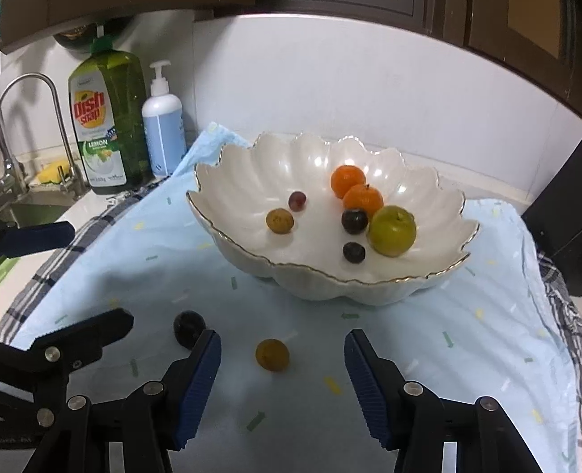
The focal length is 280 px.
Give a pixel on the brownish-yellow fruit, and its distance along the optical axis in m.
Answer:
[272, 355], 0.169 m

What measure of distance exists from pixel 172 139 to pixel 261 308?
0.29 m

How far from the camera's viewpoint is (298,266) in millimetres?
155

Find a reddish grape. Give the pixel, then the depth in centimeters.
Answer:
(298, 201), 31.9 centimeters

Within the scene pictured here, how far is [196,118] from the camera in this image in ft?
1.30

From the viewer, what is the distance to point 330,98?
0.35m

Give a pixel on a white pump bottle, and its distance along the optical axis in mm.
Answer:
(163, 127), 336 mm

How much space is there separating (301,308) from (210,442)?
0.12 meters

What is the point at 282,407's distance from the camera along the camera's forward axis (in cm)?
15.1

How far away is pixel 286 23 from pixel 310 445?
0.45 meters

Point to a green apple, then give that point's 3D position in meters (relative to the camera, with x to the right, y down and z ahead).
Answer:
(392, 230), at (0.094, -0.007, 0.243)

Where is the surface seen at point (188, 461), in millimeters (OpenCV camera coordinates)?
(-61, 133, 115)

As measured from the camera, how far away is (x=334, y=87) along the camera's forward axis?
344 millimetres

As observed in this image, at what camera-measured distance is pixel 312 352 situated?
0.19 meters

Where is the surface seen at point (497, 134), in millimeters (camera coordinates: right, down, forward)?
(325, -170, 324)

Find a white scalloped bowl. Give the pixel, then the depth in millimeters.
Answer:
(233, 175), 313 millimeters

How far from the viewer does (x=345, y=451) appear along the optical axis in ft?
0.42

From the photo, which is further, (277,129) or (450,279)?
(277,129)

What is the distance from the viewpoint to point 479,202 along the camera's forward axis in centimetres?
36.0

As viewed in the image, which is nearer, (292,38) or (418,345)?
(418,345)

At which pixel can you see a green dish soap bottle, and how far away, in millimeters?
(108, 122), 295 millimeters

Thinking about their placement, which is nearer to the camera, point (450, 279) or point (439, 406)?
point (439, 406)

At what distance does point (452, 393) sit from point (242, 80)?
439 mm
